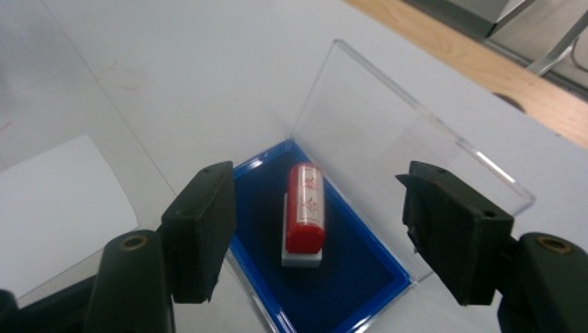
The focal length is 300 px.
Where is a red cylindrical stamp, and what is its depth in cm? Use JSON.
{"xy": [305, 231], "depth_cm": 14.5}
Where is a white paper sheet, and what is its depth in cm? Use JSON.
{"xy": [65, 211], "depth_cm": 21.5}
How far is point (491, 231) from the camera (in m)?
0.069
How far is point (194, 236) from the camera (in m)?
0.071
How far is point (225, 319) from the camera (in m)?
0.182
